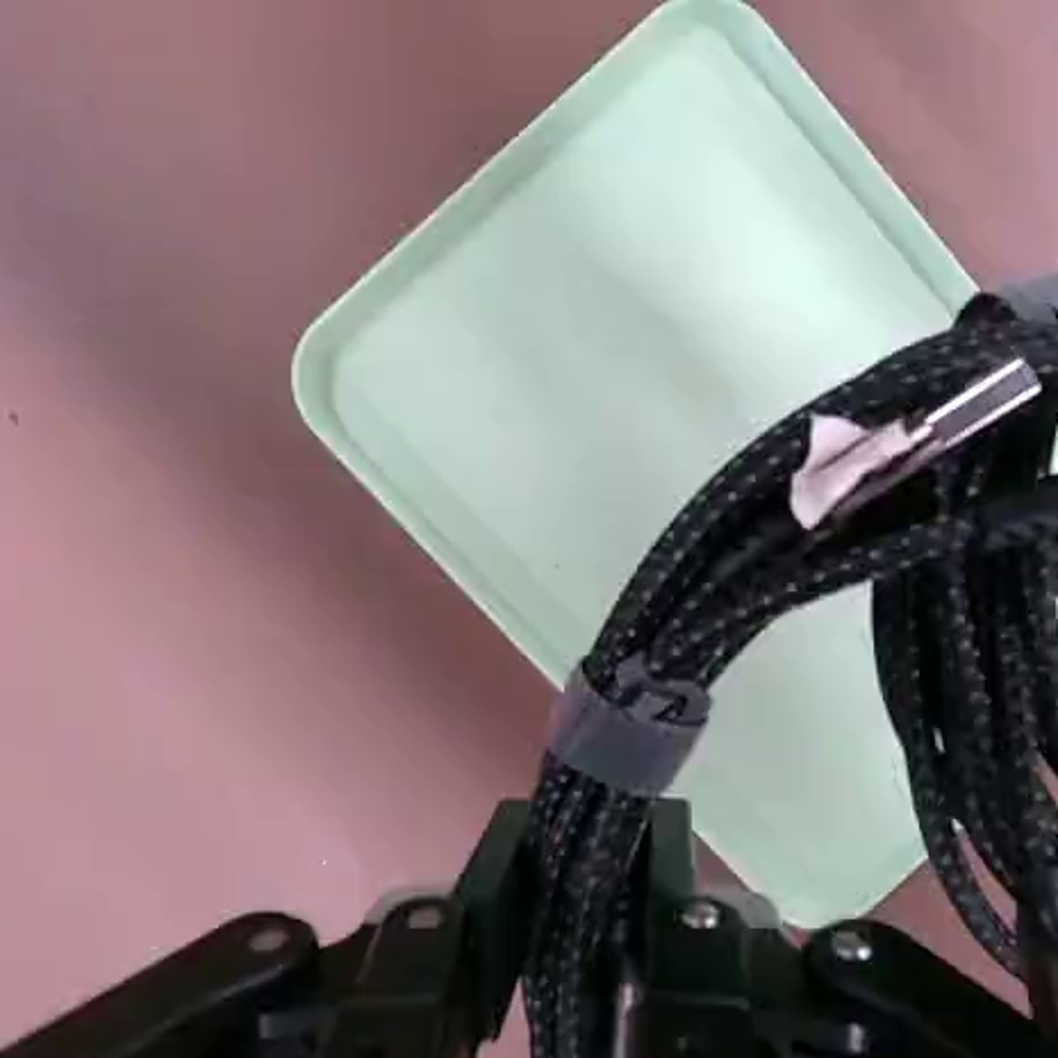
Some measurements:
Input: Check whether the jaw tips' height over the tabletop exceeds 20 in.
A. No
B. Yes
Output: A
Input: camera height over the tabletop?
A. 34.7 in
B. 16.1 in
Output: B
